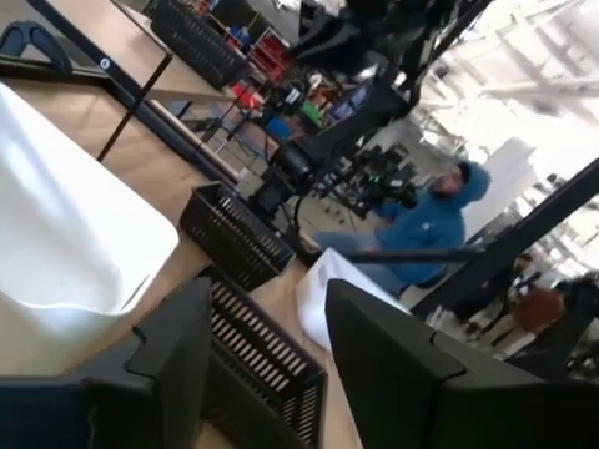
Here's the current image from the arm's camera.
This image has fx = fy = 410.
> Operator question: is the white solid-walled rectangular plastic basket at 3,237 to the gripper's left in this view?
A: No B: Yes
B: Yes
> After a 10 inches push forward along its pointing axis, is the end effector still shy of the white solid-walled rectangular plastic basket at 3,237?
A: Yes B: No
B: No
